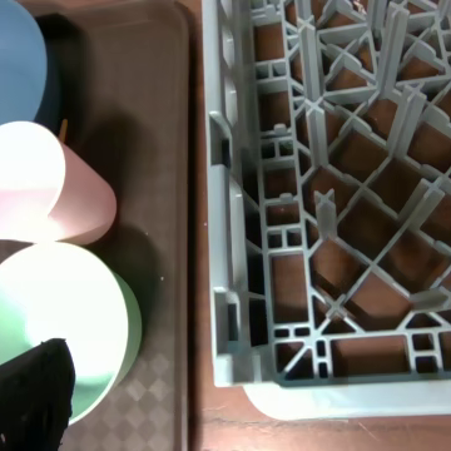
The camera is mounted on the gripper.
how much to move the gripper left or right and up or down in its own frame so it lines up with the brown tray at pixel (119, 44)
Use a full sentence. The in-plane displacement from the gripper axis to the brown tray at pixel (119, 44) amounts to 0.133 m to the left and 0.067 m up.
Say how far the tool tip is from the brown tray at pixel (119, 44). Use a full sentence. The gap from the gripper tips to the brown tray is around 0.359 m.
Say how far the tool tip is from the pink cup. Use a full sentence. The gap from the gripper tips to the pink cup is around 0.255 m.
